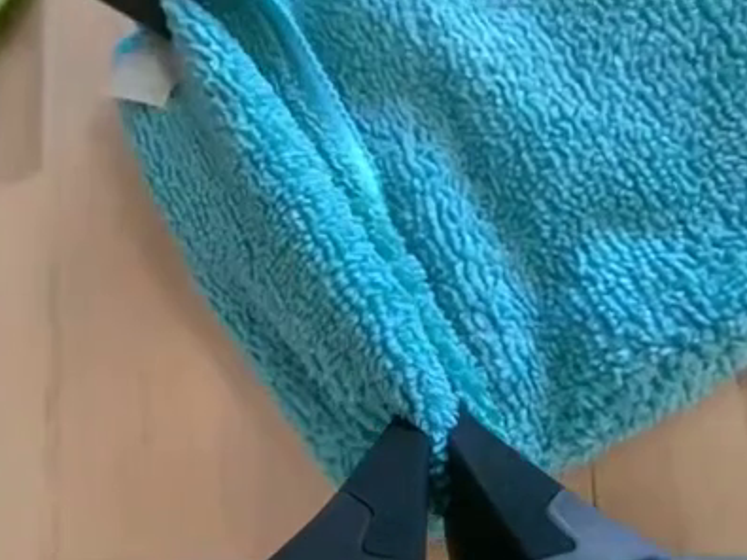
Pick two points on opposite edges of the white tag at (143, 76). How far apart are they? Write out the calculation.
Actual size ≈ 1.8 cm
Endpoints: (138, 103), (153, 36)
Size in pixels = √((153 - 138)² + (103 - 36)²) = 69 px
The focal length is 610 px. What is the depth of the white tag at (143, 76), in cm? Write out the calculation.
Depth = focal length · actual size / size in pixels = 610 · 1.8 / 69 = 15.9 cm
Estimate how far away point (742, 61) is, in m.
0.119
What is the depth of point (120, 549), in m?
0.148
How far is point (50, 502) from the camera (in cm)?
15.9
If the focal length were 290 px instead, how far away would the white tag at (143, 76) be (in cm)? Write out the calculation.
Depth = focal length · actual size / size in pixels = 290 · 1.8 / 69 = 7.6 cm
